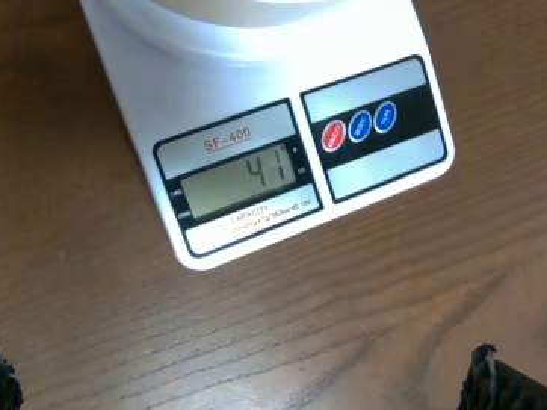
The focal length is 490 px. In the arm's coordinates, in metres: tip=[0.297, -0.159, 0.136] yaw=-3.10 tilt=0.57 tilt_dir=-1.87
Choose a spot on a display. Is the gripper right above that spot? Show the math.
Display: pixel (250, 176)
Spot straight below the gripper: (178, 305)
Error right in the picture ≈ 0.031 m
Error up in the picture ≈ 0.061 m
Picture right, in the arm's axes = (cos(yaw), sin(yaw)) = (cos(-3.10), sin(-3.10)) = (-0.999, -0.042)
Picture up, in the arm's axes = (-sin(yaw), cos(yaw)) = (0.042, -0.999)
Move = error right × picture right + error up × picture up = 0.031 × (-0.999, -0.042) + 0.061 × (0.042, -0.999) = (-0.028, -0.062) m
New position = tip + move = (0.297, -0.159) + (-0.028, -0.062) = (0.269, -0.221) m
Distance to move = √((-0.028)² + (-0.062)²) = 0.068 m
Lined up (within 0.02 m)? 0.068 ≥ 0.02, so no
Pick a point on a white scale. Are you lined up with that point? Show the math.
White scale: pixel (280, 142)
Spot straight below the gripper: (178, 305)
Error right in the picture ≈ 0.044 m
Error up in the picture ≈ 0.076 m
Picture right, in the arm's axes = (cos(yaw), sin(yaw)) = (cos(-3.10), sin(-3.10)) = (-0.999, -0.042)
Picture up, in the arm's axes = (-sin(yaw), cos(yaw)) = (0.042, -0.999)
Move = error right × picture right + error up × picture up = 0.044 × (-0.999, -0.042) + 0.076 × (0.042, -0.999) = (-0.041, -0.078) m
New position = tip + move = (0.297, -0.159) + (-0.041, -0.078) = (0.256, -0.237) m
Distance to move = √((-0.041)² + (-0.078)²) = 0.088 m
Lined up (within 0.02 m)? 0.088 ≥ 0.02, so no
